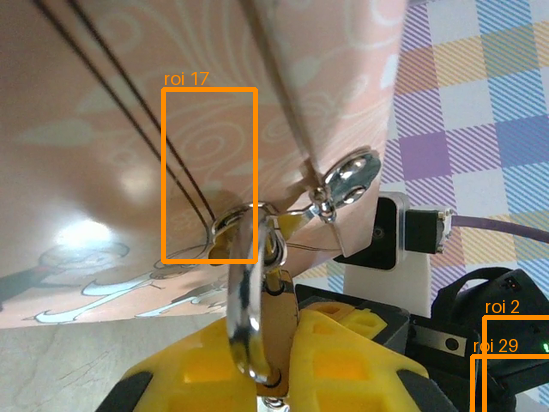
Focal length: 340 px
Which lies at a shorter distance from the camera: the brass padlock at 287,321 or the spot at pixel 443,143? brass padlock at 287,321
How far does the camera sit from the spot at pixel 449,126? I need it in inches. 25.9
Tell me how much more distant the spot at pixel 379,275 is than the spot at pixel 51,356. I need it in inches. 1.8
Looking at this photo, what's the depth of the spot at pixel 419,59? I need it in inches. 26.6
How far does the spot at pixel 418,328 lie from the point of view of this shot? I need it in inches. 6.9
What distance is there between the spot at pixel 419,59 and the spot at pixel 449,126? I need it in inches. 5.9
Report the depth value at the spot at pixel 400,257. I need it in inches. 7.2
